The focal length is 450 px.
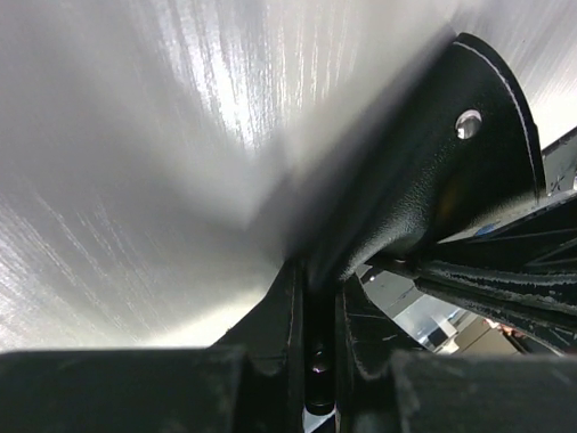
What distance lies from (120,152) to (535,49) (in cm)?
13.5

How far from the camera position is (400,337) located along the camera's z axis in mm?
83

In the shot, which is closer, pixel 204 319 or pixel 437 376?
pixel 437 376

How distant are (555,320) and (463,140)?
0.058 metres

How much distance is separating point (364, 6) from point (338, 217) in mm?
62

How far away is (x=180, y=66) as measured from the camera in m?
0.065

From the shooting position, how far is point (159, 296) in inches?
4.28

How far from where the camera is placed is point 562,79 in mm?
183

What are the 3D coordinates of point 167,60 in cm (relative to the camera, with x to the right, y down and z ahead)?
(-1.7, -2.2, 6.3)

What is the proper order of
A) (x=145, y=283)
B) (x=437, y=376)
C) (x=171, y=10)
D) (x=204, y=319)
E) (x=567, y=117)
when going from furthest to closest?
(x=567, y=117) > (x=204, y=319) > (x=145, y=283) > (x=171, y=10) > (x=437, y=376)

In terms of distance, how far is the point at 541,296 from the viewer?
0.122 meters

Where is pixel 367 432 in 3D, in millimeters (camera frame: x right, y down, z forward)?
(8, 21, 42)

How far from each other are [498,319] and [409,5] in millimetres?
95

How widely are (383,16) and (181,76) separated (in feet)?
0.136

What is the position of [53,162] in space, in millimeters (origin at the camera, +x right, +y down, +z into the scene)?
(-33, -8, 64)

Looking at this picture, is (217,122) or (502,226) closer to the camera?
(217,122)

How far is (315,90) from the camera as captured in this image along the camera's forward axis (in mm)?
88

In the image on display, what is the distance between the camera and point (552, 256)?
0.125 meters

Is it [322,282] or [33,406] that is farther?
[322,282]

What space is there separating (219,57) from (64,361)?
4.9 cm

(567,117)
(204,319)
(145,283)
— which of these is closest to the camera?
(145,283)

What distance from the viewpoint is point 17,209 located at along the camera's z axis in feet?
0.219

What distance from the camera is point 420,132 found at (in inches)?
4.59
